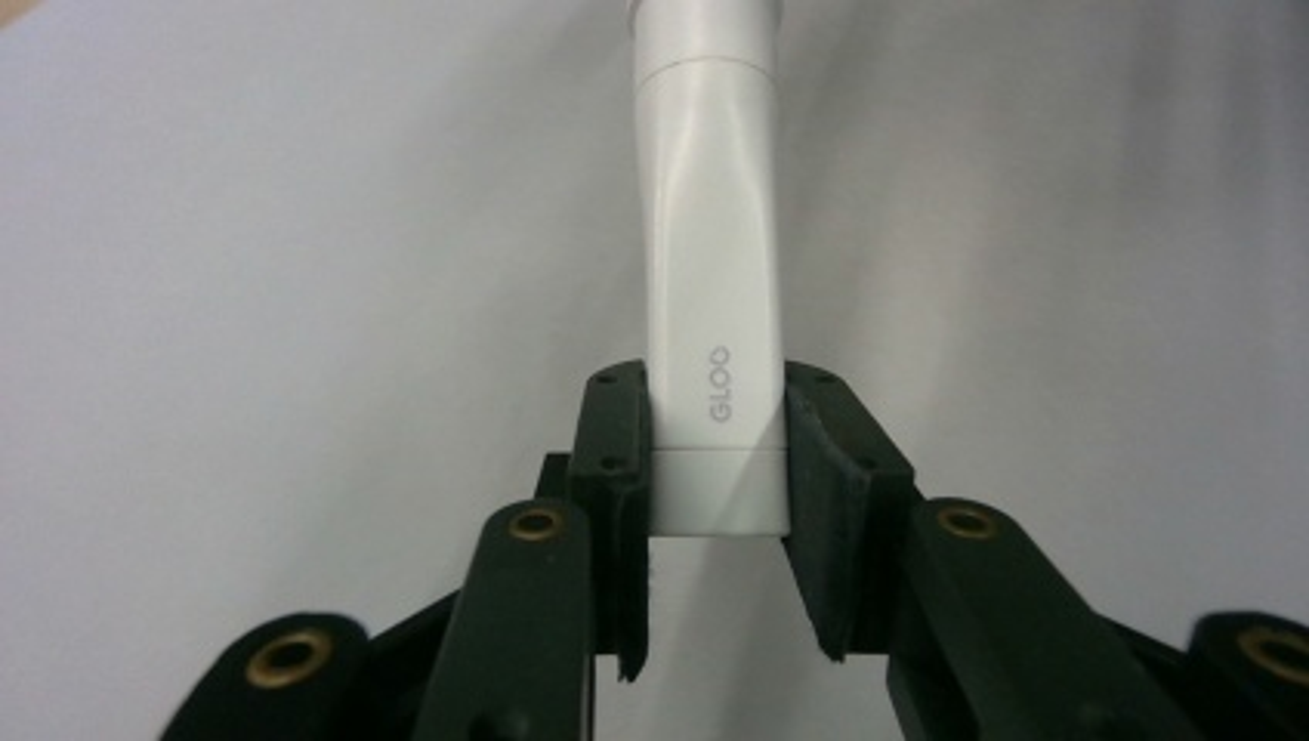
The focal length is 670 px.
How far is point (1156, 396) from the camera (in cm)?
15.1
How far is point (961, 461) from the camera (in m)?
0.147
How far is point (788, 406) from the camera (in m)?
0.084
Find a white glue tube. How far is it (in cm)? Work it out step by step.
Location: (705, 106)
Edges: (651, 268), (774, 265)
Size in pixels = √((774 - 651)² + (268 - 265)²) = 123 px
Real size ≈ 1.6 cm
Depth = focal length · real size / size in pixels = 670 · 1.6 / 123 = 8.7 cm
